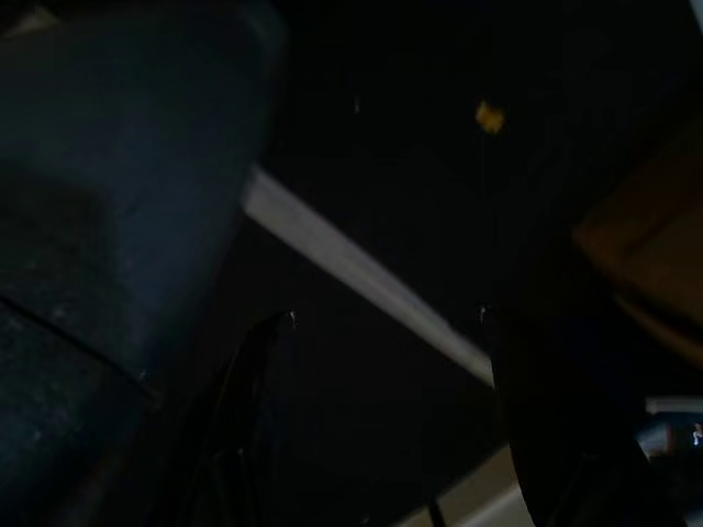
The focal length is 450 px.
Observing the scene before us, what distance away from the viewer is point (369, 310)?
2.042 ft

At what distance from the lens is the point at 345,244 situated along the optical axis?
1.878 ft

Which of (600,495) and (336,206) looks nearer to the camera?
(600,495)

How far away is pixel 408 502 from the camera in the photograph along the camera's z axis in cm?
84.4

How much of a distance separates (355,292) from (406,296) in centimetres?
7.6

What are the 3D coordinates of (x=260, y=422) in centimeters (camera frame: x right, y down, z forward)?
(-1.5, 2.8, 7.4)

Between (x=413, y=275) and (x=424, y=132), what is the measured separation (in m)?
0.192

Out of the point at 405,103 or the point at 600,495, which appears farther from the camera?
the point at 405,103

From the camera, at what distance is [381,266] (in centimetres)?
59.7

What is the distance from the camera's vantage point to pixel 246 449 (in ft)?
0.224

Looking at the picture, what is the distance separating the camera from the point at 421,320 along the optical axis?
649mm

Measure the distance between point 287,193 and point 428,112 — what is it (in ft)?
0.637

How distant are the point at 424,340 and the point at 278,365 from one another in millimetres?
600

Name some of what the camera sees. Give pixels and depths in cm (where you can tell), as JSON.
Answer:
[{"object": "white bar", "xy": [352, 270], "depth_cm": 59.0}, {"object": "dark mat", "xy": [419, 165]}]

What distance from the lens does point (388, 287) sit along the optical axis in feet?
2.010

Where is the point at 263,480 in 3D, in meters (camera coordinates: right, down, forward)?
(-0.015, 0.037, 0.074)

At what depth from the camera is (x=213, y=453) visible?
0.066m
